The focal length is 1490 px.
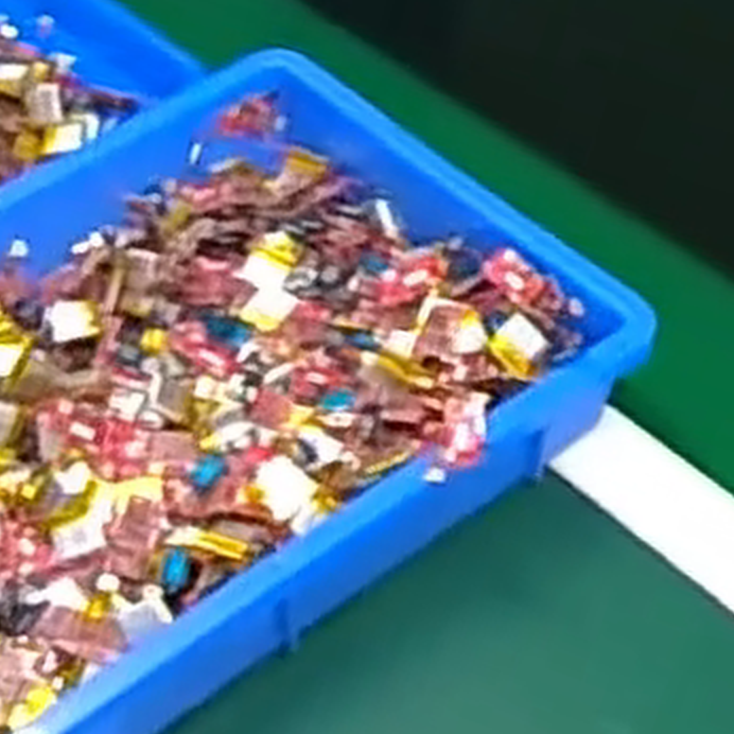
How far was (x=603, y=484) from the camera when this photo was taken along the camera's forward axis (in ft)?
1.95

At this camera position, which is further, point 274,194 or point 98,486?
point 274,194

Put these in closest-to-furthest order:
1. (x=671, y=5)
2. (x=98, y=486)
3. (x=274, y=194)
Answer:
(x=98, y=486) → (x=274, y=194) → (x=671, y=5)

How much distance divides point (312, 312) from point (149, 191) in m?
0.10

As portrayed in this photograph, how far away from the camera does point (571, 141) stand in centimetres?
144.9

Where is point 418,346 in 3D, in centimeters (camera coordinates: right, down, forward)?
(2.0, -0.8, 59.3)

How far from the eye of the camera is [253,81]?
689 mm

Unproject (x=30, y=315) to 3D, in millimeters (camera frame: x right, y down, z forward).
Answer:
(-147, -23, 642)

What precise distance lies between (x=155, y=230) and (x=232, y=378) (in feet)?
0.31

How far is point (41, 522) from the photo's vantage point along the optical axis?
547 mm

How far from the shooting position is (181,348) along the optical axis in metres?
0.62

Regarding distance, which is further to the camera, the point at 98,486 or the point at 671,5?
the point at 671,5

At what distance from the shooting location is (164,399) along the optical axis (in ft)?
1.95

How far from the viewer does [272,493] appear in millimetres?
556

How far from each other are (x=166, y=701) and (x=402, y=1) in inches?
41.09

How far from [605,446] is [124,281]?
217 millimetres

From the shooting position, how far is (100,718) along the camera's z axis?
1.608 feet

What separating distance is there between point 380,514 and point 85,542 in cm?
11.0

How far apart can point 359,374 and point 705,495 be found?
14.5 cm

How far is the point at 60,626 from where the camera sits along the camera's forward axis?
0.51 meters

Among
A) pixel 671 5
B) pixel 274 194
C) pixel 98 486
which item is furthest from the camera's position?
pixel 671 5

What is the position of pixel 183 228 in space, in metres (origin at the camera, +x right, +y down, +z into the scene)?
(-0.083, -0.062, 0.669)
